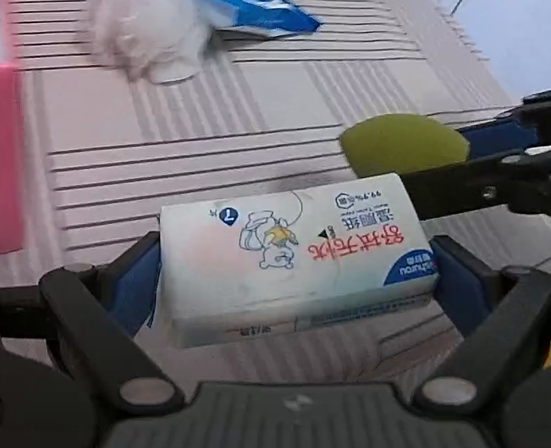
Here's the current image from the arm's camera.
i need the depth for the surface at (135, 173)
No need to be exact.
254 mm
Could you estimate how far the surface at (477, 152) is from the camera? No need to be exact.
223 mm
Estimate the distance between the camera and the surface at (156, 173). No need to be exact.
258 mm
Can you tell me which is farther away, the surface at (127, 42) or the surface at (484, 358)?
the surface at (127, 42)
